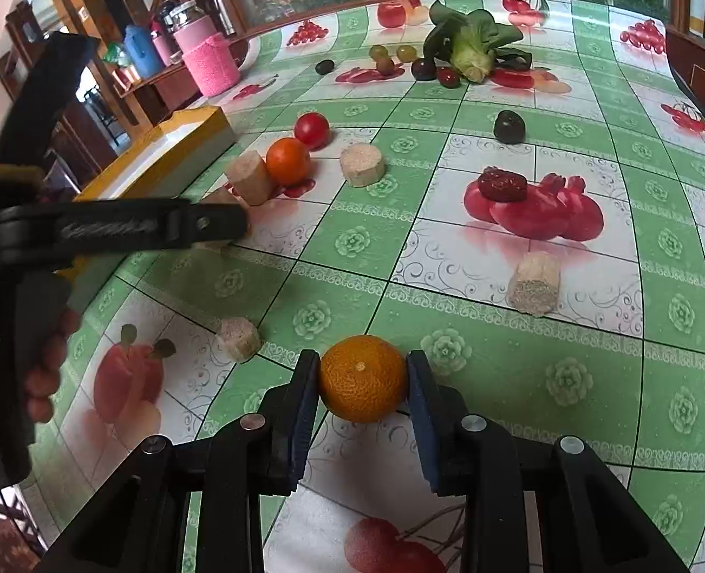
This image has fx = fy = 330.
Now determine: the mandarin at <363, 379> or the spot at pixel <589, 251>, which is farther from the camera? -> the spot at pixel <589, 251>
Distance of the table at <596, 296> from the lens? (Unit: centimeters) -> 13.0 centimeters
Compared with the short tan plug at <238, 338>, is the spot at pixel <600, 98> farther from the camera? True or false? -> true
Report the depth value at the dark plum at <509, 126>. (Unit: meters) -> 0.195 meters
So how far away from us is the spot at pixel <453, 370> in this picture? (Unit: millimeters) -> 134 millimeters
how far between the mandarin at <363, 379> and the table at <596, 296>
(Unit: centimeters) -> 12.0 centimeters
